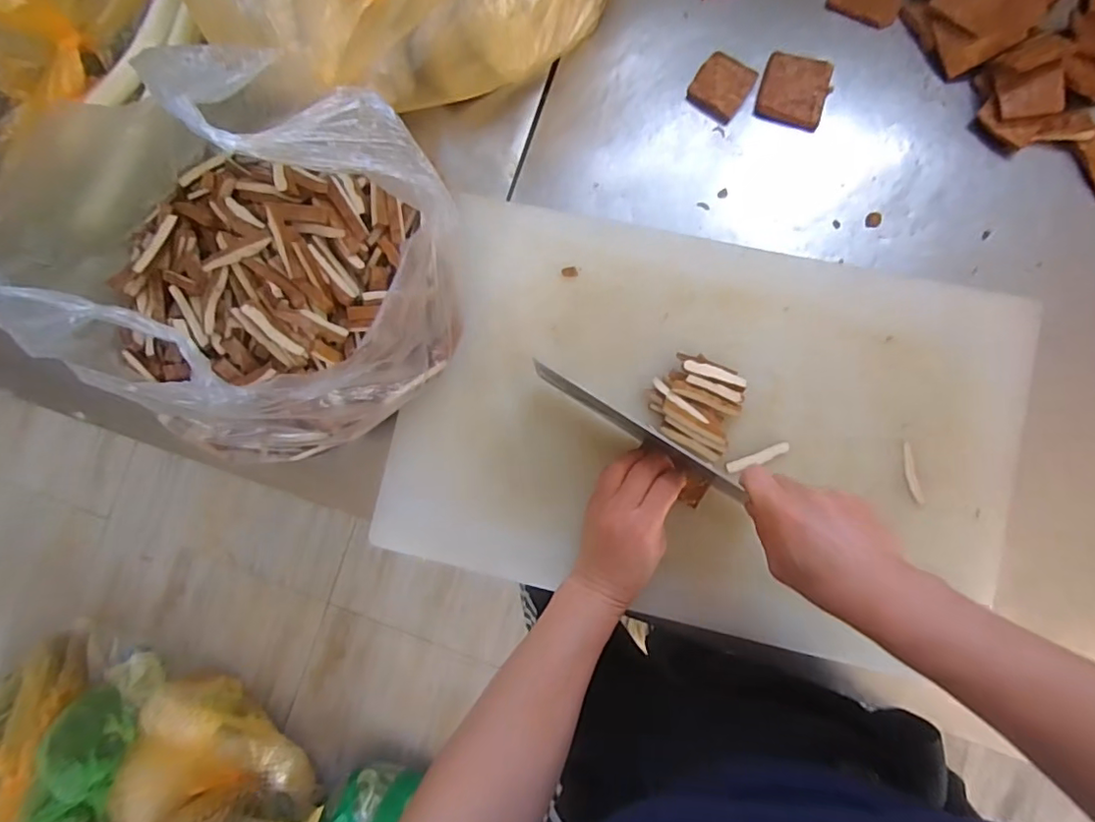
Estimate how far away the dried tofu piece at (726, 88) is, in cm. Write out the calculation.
Edge pixels: (737, 60), (703, 112)
True size ≈ 6.1 cm
Apparent size = √((737 − 703)² + (112 − 60)²) = 62 px
Focal length ≈ 580 px
Distance from the camera = focal length × true size / apparent size = 580 × 6.1 / 62 = 57.1 cm
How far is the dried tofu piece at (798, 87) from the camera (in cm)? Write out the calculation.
Edge pixels: (805, 56), (785, 125)
True size ≈ 6.8 cm
Apparent size = √((805 − 785)² + (125 − 56)²) = 72 px
Distance from the camera = focal length × true size / apparent size = 580 × 6.8 / 72 = 54.8 cm
